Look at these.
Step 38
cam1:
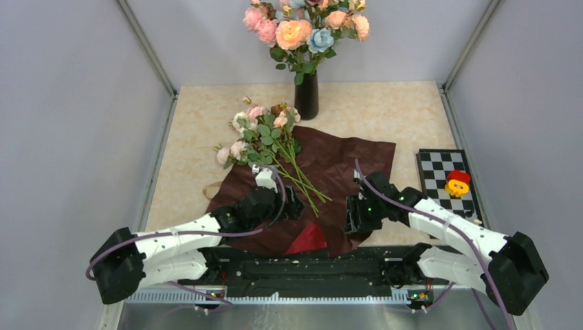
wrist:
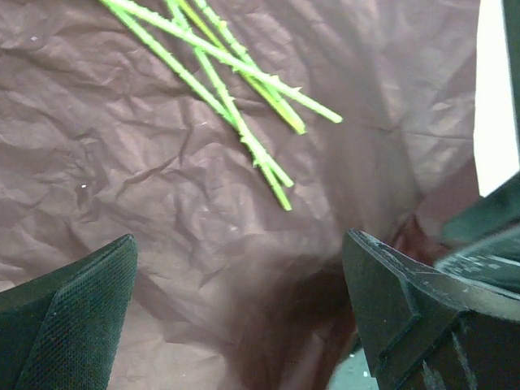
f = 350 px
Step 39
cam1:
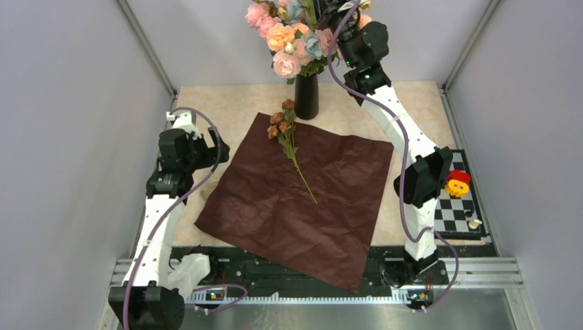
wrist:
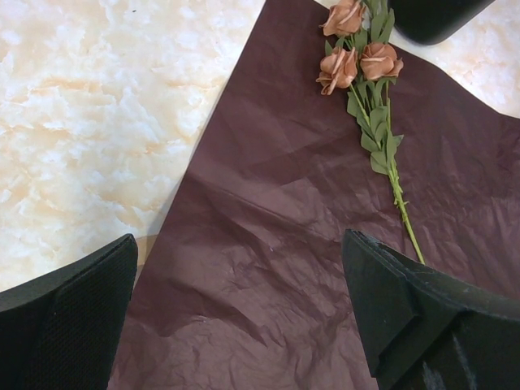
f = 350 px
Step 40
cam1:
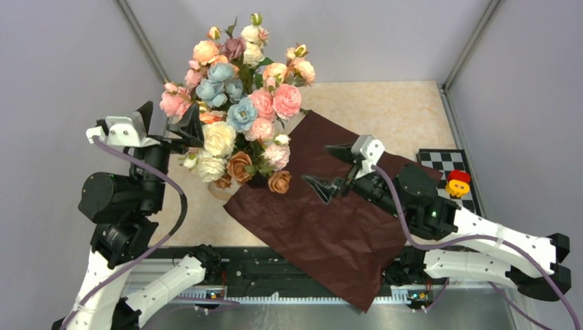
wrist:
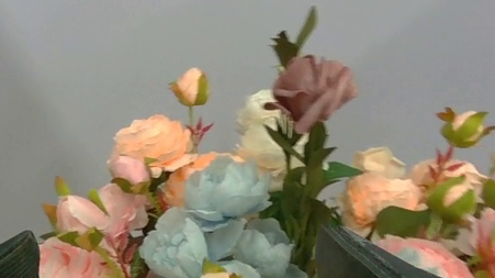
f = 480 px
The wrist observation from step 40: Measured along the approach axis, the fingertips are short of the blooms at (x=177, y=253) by 7 cm.
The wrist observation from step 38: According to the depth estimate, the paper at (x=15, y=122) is 17 cm from the camera.
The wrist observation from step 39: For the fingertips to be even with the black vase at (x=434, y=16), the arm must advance 34 cm.
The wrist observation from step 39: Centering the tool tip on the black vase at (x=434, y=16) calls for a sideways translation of 22 cm right.
